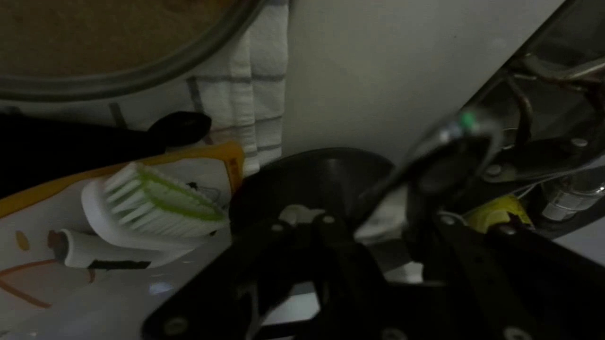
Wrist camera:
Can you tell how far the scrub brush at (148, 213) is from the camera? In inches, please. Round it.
Somewhere near 7 inches.

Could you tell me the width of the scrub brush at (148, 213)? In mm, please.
My estimate is 39 millimeters.

